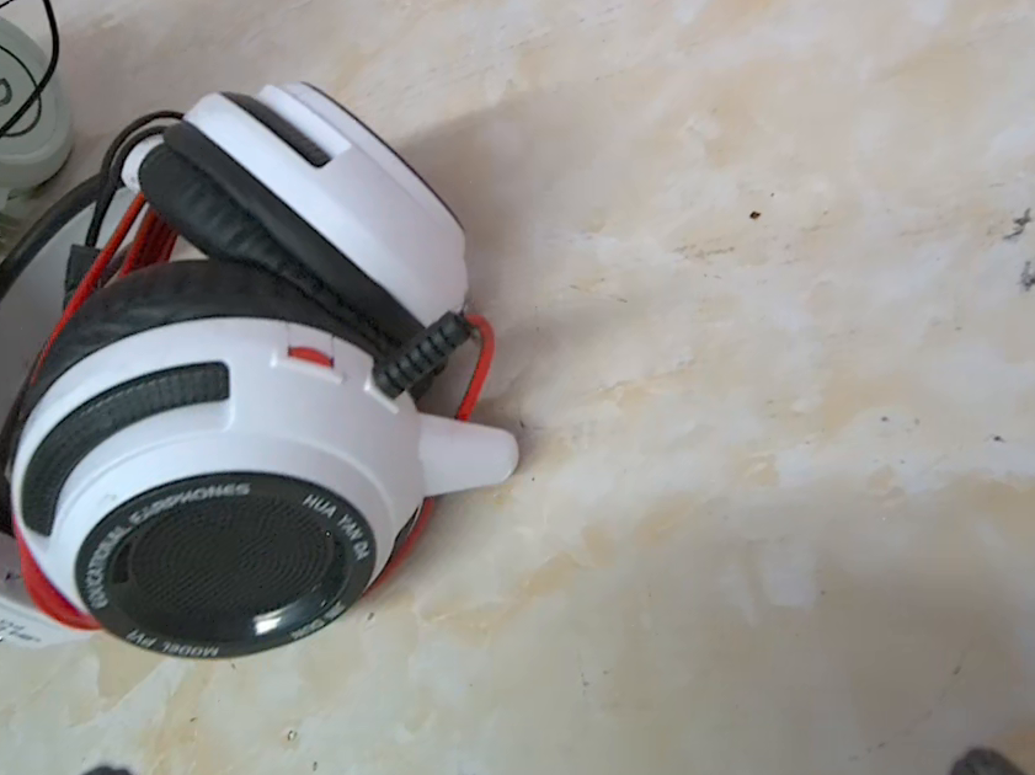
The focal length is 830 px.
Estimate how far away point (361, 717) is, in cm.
22.8
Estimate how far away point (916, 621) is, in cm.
18.0
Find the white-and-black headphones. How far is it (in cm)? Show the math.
Pixel: (231, 461)
Edge pixels: (61, 325), (425, 500)
Apparent size = √((425 - 61)² + (500 - 325)²) = 404 px
Physical size ≈ 9.4 cm
Depth = focal length · physical size / apparent size = 830 · 9.4 / 404 = 19.3 cm
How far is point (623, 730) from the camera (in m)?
0.20
